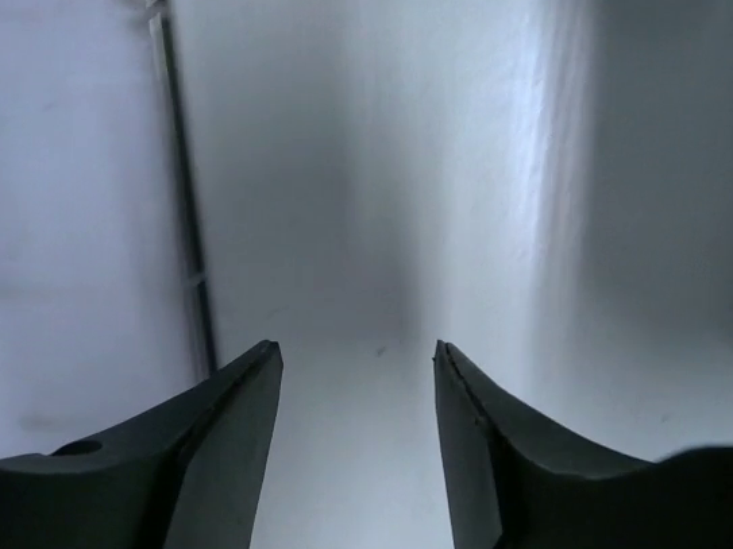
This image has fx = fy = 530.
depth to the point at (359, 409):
216 mm
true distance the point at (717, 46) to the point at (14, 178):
245 mm
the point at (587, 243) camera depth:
182 mm
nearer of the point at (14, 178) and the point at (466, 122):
the point at (466, 122)
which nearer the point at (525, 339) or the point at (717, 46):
the point at (717, 46)
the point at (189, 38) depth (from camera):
179 mm
